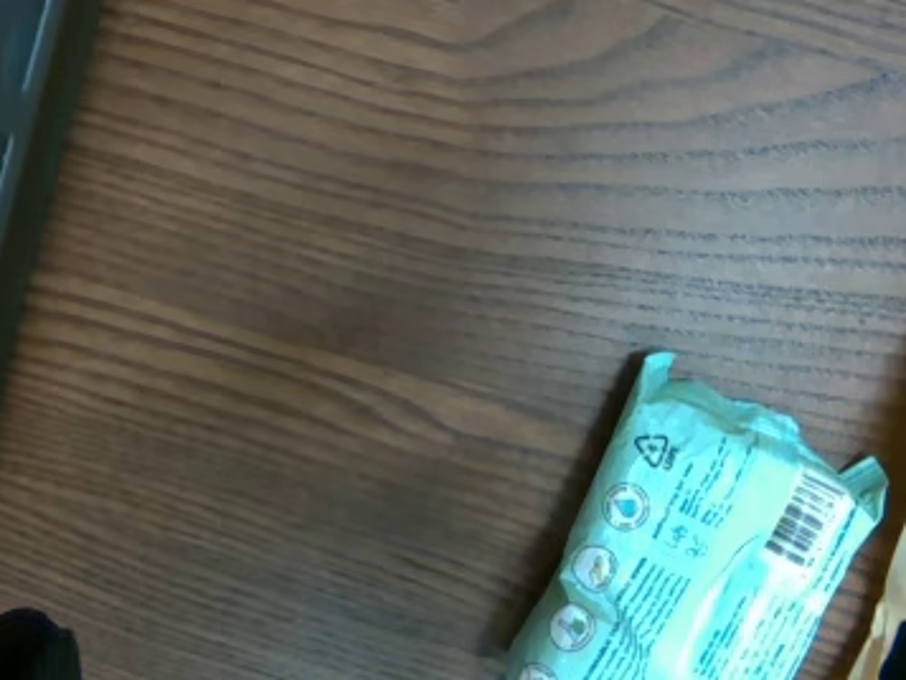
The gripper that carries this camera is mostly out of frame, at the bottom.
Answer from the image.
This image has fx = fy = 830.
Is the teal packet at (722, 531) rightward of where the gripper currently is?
Yes
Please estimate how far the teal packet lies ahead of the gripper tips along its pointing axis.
113 millimeters
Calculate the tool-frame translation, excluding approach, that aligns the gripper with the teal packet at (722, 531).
Right by 70 millimeters / down by 68 millimeters
